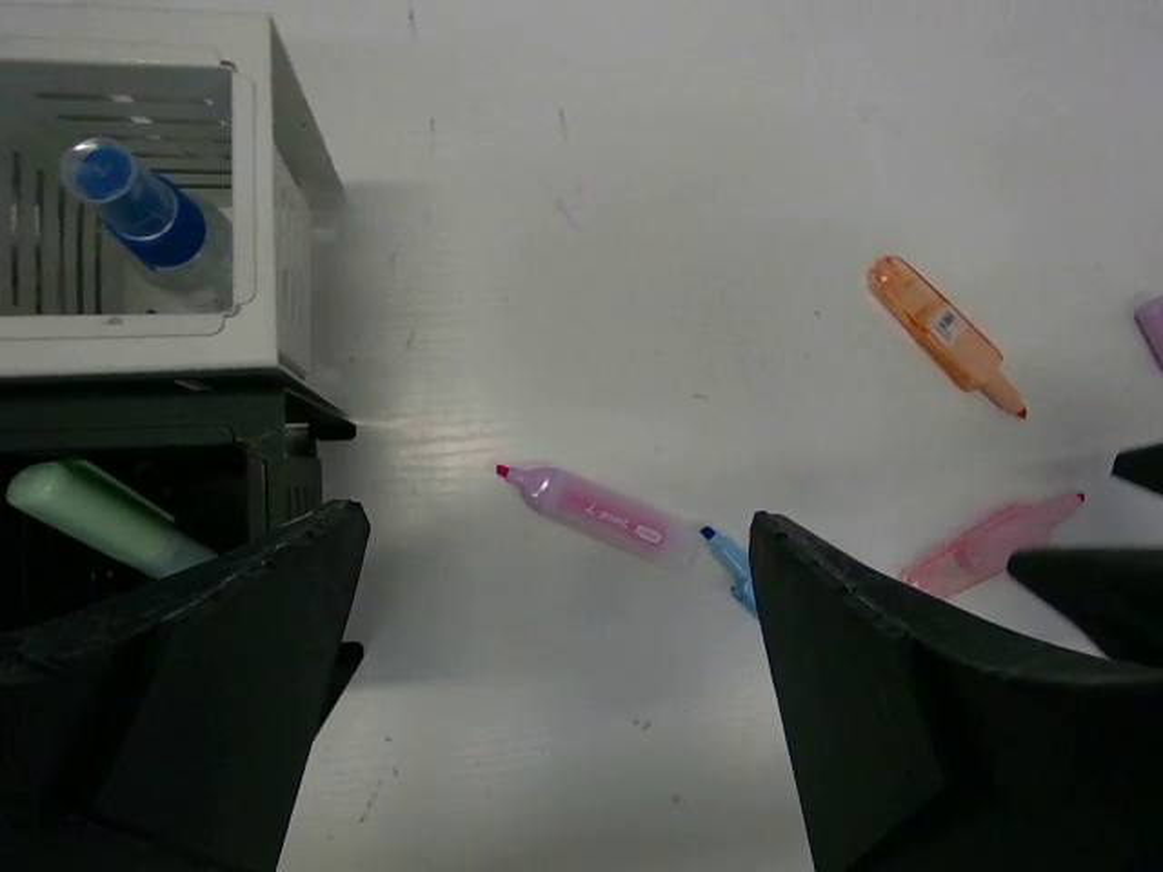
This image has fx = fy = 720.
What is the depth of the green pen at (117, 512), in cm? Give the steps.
Actual size ~ 2.0 cm
Edge pixels: (98, 549), (129, 490)
Apparent size = sqrt((129 - 98)**2 + (549 - 490)**2) = 67 px
Depth = focal length * actual size / apparent size = 720 * 2.0 / 67 = 21.5 cm
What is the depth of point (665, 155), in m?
0.36
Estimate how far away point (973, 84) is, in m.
0.39
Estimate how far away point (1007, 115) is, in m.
0.39
